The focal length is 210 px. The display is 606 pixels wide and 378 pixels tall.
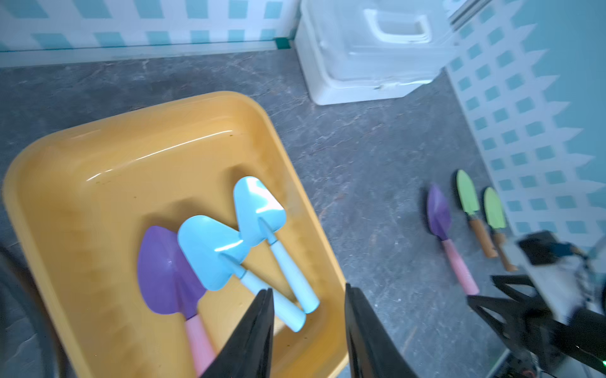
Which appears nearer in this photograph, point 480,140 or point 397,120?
point 397,120

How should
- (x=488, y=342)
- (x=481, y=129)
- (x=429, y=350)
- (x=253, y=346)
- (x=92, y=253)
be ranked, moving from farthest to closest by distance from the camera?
(x=481, y=129)
(x=488, y=342)
(x=429, y=350)
(x=92, y=253)
(x=253, y=346)

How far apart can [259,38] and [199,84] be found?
0.521 feet

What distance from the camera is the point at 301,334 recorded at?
306 mm

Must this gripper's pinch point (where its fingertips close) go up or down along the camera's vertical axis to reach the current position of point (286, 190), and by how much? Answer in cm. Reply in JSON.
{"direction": "up", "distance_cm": 4.1}

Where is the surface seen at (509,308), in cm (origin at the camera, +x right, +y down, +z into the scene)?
(27.1, 15.6, 28.1)

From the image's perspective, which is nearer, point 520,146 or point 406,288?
point 406,288

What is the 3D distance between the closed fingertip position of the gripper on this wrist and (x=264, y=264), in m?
0.227

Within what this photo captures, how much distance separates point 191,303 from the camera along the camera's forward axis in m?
0.261

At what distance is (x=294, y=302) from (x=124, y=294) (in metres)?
0.208

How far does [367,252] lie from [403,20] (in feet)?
1.212

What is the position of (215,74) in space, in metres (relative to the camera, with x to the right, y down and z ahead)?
(-0.145, -0.164, 0.339)

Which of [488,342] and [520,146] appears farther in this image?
[520,146]

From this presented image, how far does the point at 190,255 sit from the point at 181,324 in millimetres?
80

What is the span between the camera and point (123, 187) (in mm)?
262

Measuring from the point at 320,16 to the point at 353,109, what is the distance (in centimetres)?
16.6

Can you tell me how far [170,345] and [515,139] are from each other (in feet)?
2.751

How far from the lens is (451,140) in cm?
53.9

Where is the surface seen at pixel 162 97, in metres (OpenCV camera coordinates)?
(-0.206, -0.116, 0.304)

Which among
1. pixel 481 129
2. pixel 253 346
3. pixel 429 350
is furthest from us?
pixel 481 129

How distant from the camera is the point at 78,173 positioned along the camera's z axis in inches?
9.15

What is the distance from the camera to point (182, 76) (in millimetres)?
320

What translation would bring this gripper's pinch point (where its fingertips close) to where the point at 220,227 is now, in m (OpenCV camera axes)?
(-0.113, 0.003, 0.184)

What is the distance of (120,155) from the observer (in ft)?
0.834

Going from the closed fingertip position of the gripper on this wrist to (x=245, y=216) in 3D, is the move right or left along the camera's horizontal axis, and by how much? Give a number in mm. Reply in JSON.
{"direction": "left", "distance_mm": 86}

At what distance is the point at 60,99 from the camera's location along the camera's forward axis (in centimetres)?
26.0

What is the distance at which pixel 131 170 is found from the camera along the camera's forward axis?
0.268 metres
